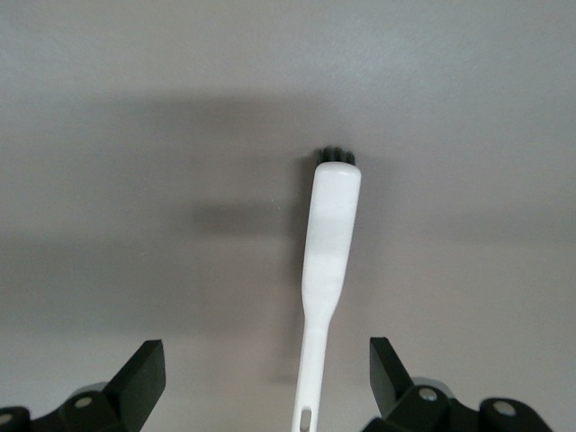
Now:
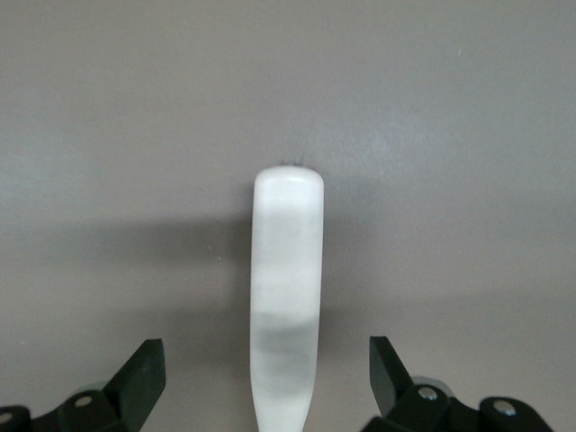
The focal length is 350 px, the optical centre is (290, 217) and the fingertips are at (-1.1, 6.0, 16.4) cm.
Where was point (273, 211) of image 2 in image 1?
[324, 203]
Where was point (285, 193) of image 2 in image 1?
[334, 185]
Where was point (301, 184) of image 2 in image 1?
[345, 177]
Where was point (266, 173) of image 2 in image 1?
[322, 162]
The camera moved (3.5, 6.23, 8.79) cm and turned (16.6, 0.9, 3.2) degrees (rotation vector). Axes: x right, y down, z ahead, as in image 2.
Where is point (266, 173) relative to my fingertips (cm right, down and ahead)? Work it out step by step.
Match in image 1: (322, 162)
Lens distortion: small
Without the rotation = (322, 162) rotated by (-16.6, -0.9, -3.2) degrees = (316, 263)
Disparity in y = 263 - 173 = 90 px
Pixels from centre = 263 - 217 = 46 px
Depth = (focal length × move down - pixels from centre × move ahead) / disparity = (350 × 6.23 - 46 × 8.79) / 90 = (2180.5 - 404.34) / 90 = 1776.16 / 90 = 19.7 cm
Right of the camera = (x - centre x) × depth / focal length = (266 - 290) × 19.7 / 350 = -1.4 cm
Down from the camera = (y - centre y) × depth / focal length = (173 - 217) × 19.7 / 350 = -2.5 cm
From the fingertips = (right, down, depth) - fingertips = (-1.4, -2.5, 19.7) - (-1.1, 6.0, 16.4) = (-0.3, -8.5, 3.3) cm
If I closed now, would that point be between the fingertips? no
